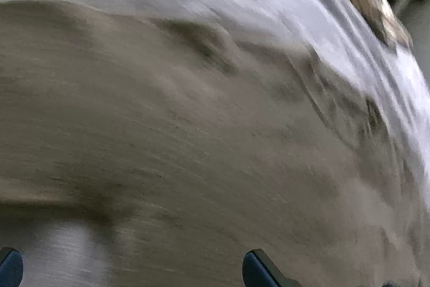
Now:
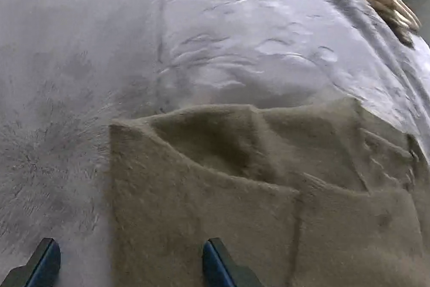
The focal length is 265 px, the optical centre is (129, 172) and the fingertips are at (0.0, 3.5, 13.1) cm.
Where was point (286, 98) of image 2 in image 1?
[251, 32]
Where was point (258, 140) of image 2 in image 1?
[223, 46]
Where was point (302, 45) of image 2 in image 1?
[276, 10]
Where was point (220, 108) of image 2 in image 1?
[197, 22]
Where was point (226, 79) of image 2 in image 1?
[207, 11]
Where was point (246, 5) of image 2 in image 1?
out of view
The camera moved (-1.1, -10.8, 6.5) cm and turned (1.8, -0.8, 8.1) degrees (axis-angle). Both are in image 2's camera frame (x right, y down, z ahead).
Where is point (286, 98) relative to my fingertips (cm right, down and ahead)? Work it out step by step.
Same point in image 1: (251, 32)
Lens distortion: too large to triangulate
Depth ≈ 18.7 cm
Right of the camera ≈ 13.1 cm
Down from the camera ≈ -6.2 cm
From the fingertips = (right, down, depth) - fingertips = (13.1, -6.2, 18.7) - (0.0, 3.5, 13.1) = (13.1, -9.7, 5.6) cm
Between the fingers? no
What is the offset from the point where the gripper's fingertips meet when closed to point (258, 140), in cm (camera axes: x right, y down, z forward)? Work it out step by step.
Same point in image 1: (223, 46)
Lens distortion: too large to triangulate
Depth ≈ 14.8 cm
Right of the camera ≈ 7.9 cm
Down from the camera ≈ -2.0 cm
From the fingertips = (right, down, depth) - fingertips = (7.9, -2.0, 14.8) - (0.0, 3.5, 13.1) = (7.9, -5.5, 1.7) cm
Between the fingers? no
